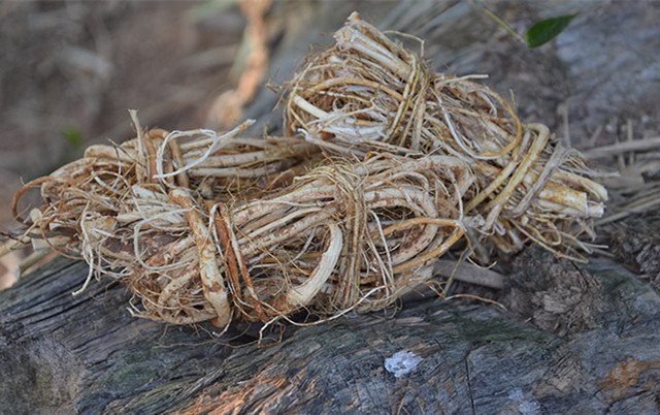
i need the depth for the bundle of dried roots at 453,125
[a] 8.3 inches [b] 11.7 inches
b

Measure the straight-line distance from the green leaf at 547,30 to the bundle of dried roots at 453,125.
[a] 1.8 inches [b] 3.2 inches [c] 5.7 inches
b

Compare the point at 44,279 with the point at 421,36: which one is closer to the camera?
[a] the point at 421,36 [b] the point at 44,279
b

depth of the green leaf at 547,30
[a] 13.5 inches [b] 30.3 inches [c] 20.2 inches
a

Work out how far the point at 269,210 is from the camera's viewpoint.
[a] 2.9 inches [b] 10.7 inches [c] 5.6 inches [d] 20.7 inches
b

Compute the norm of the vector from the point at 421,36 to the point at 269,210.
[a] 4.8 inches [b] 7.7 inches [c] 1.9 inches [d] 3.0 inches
b

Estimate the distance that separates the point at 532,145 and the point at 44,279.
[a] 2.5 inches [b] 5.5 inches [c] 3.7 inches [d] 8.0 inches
d

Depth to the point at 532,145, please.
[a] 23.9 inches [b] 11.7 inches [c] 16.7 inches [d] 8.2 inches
b

